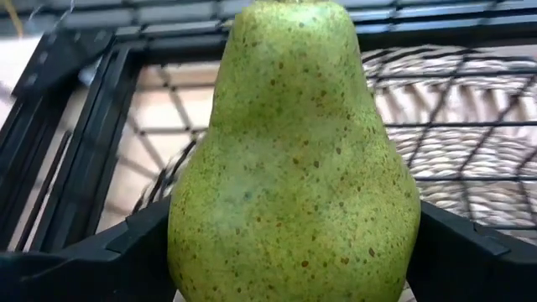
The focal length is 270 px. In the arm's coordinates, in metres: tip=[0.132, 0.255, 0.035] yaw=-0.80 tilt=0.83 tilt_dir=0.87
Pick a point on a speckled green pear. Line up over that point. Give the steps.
Speckled green pear: pixel (293, 159)
Where the gripper would land: (295, 200)
Error right in the image ~ 0.001 m
Error up in the image ~ -0.005 m, ignoring height (the point only appears above the landing spot because of the viewpoint)
Image right, in the arm's axes = (cos(yaw), sin(yaw)) = (cos(-0.80), sin(-0.80)) = (0.697, -0.717)
Image up, in the arm's axes = (-sin(yaw), cos(yaw)) = (0.717, 0.697)
Move = error right * image right + error up * image up = 0.001 * (0.697, -0.717) + (-0.005) * (0.717, 0.697) = (-0.003, -0.004) m
Target = tip + move = (0.132, 0.255) + (-0.003, -0.004) = (0.129, 0.251) m
Distance to move = sqrt((-0.003)**2 + (-0.004)**2) = 0.005 m
Lined up before the move (within 0.02 m)? 0.005 < 0.02, so yes
